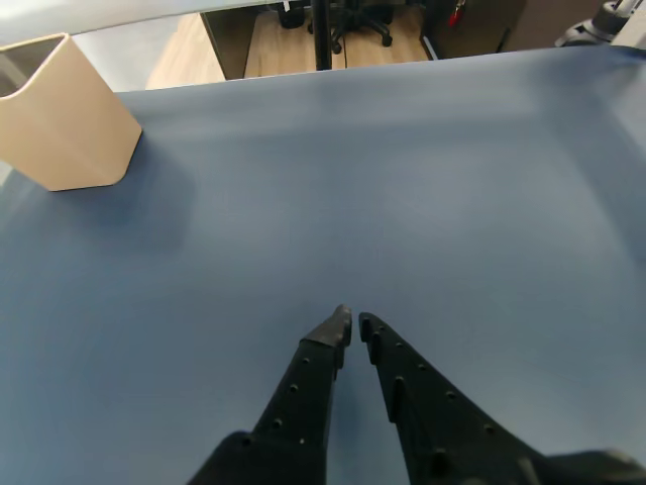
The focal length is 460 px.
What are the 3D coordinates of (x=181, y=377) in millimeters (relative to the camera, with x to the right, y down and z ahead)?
(-50, 56, 162)

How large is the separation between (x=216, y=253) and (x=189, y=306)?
0.089ft

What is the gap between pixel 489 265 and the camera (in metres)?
0.174

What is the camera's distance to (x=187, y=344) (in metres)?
0.170

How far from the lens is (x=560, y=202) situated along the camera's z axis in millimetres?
186

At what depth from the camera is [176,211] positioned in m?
0.210

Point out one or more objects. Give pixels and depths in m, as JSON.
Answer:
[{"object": "tin", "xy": [63, 125], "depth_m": 0.178}]

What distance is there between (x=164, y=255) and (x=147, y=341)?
0.136 ft

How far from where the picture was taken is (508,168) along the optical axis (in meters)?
0.202

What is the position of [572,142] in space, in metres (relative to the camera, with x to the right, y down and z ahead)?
(0.135, -0.045, 0.206)

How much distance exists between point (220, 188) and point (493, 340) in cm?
13.9

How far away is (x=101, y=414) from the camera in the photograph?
0.154m

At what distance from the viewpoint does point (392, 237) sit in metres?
0.188

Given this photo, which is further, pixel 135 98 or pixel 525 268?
pixel 135 98

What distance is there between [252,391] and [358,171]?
11.0 centimetres

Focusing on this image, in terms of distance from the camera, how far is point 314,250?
18.9 cm
